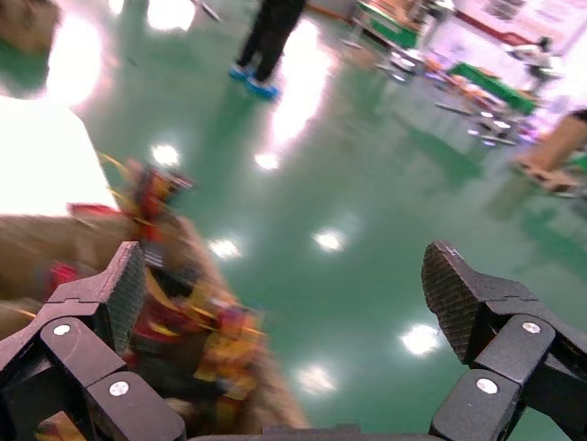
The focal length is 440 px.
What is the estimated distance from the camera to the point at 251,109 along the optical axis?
3.432 metres

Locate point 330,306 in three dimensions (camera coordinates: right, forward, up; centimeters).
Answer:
(17.0, 206.9, -40.5)

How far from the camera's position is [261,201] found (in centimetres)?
247.2

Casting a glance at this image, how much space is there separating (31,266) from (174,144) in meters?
2.234

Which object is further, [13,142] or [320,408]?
[320,408]

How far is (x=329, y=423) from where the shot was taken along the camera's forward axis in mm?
1582

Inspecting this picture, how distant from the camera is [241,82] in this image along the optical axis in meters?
3.770

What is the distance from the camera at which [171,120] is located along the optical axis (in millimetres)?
2686

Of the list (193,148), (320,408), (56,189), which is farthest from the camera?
(193,148)

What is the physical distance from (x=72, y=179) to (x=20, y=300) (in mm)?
509

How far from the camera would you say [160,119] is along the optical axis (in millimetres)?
2637

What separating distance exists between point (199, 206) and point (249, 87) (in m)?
1.951

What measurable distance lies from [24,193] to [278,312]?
128.9cm

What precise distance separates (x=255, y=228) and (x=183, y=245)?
1830 mm

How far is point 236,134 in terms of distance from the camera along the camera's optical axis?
2.961 metres

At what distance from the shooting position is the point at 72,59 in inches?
106.13

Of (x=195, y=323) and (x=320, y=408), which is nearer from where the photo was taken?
(x=195, y=323)

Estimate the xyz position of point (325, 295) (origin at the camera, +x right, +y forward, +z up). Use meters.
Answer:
(0.150, 2.120, -0.362)

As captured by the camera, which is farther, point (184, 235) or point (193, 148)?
point (193, 148)

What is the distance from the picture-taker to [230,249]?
6.625 feet

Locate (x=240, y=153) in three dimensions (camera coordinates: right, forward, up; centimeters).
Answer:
(-35.0, 279.1, 42.9)

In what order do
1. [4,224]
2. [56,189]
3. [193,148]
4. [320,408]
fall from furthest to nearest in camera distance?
[193,148] → [320,408] → [56,189] → [4,224]

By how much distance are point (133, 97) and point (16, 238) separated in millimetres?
2594
